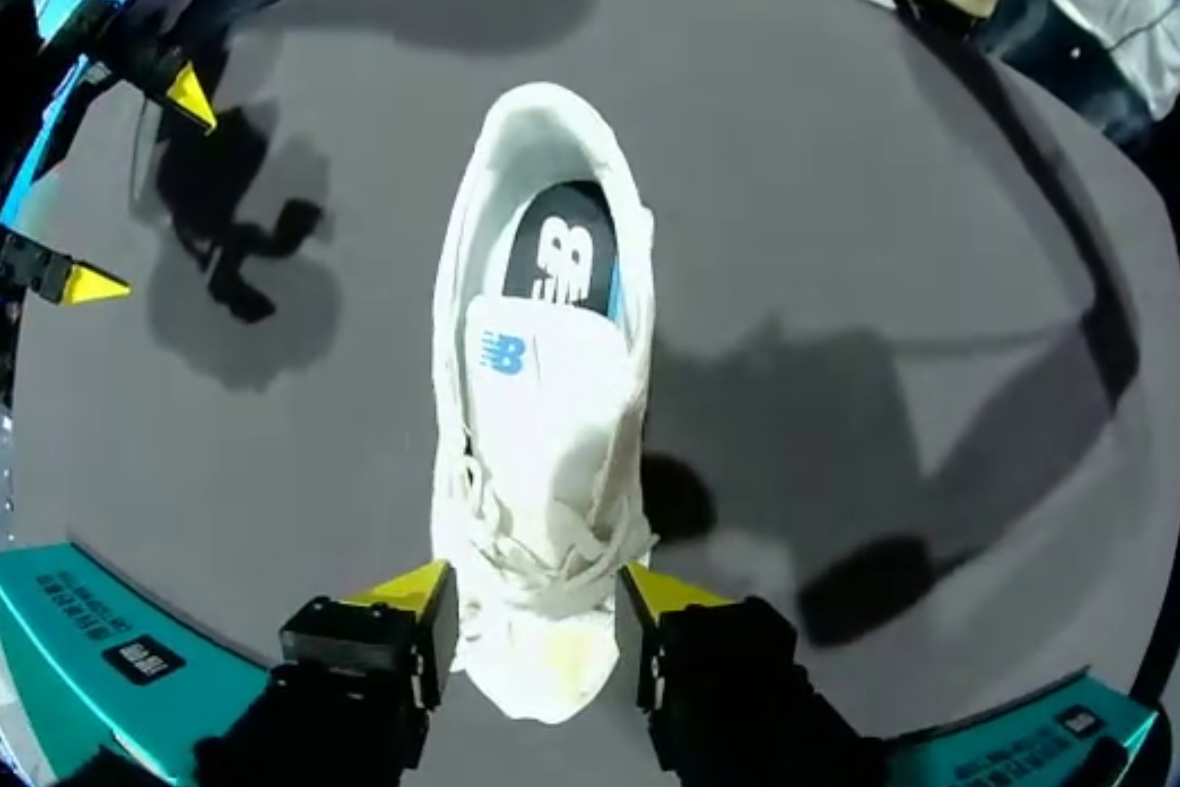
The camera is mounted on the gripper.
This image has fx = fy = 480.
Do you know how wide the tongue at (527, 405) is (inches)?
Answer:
Approximately 2.1 inches.
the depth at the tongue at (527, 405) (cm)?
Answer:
It's 17.9 centimetres away.
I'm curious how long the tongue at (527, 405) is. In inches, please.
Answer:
It's 3.9 inches long.
